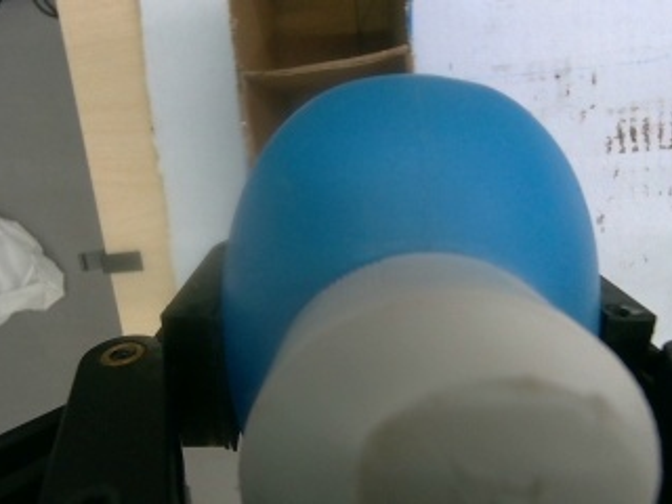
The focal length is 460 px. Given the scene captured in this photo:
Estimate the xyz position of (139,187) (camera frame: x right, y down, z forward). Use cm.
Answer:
(-20.2, -6.6, 46.8)

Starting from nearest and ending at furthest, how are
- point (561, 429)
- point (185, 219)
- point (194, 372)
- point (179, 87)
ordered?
point (561, 429), point (194, 372), point (179, 87), point (185, 219)

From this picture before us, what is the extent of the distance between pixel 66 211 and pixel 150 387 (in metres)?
1.352

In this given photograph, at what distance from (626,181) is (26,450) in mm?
473

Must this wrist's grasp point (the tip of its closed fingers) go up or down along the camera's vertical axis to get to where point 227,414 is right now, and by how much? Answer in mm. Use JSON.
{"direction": "down", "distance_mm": 26}

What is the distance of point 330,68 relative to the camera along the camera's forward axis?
0.255m

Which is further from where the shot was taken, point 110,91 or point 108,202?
point 108,202

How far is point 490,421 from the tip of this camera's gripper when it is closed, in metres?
0.061

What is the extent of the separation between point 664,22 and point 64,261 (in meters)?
1.373

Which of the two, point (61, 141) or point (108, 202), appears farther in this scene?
point (61, 141)

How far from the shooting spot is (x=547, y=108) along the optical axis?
0.403 metres

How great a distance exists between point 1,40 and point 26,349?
841 mm

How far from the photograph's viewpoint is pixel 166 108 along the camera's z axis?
1.417ft

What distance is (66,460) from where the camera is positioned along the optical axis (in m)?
0.063

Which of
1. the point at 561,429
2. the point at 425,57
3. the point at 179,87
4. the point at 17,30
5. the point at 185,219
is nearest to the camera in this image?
the point at 561,429

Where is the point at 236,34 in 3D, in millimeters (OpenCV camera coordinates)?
(-55, -120, 251)

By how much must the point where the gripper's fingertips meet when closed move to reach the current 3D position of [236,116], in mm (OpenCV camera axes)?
(-104, -135, 315)

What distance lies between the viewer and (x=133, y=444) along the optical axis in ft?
0.216

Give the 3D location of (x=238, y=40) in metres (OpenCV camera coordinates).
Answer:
(-0.055, -0.118, 0.254)

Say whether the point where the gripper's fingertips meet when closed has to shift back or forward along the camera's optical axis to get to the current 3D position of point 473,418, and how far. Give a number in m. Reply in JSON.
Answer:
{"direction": "back", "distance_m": 0.059}

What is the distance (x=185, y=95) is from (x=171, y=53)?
0.039 metres

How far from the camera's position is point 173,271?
0.475m

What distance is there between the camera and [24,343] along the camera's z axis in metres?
1.323

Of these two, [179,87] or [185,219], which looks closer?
[179,87]

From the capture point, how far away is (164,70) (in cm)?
42.5

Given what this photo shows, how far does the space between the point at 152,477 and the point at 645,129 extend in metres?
0.476

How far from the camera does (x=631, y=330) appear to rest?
9.1cm
